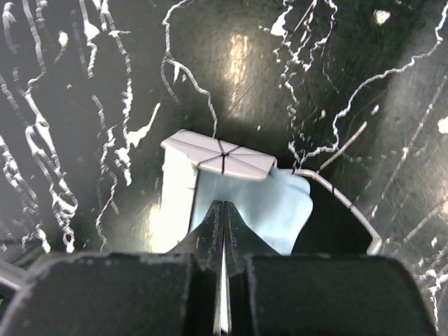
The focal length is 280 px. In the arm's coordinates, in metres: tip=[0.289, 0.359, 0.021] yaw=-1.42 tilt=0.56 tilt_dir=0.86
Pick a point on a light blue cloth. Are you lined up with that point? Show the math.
Light blue cloth: at (262, 209)
Going straight down, the gripper lands at: (230, 197)
Error right in the image ≈ 0.022 m
Error up in the image ≈ 0.002 m
Image right, in the arm's axes = (cos(yaw), sin(yaw)) = (cos(-1.42), sin(-1.42)) = (0.150, -0.989)
Image up, in the arm's axes = (-sin(yaw), cos(yaw)) = (0.989, 0.150)
Move = error right * image right + error up * image up = 0.022 * (0.150, -0.989) + 0.002 * (0.989, 0.150) = (0.005, -0.021) m
Goal = tip + move = (0.289, 0.359) + (0.005, -0.021) = (0.294, 0.338) m
Distance to move = sqrt(0.005^2 + (-0.021)^2) = 0.022 m
Lined up (within 0.02 m)? 0.022 >= 0.02, so no
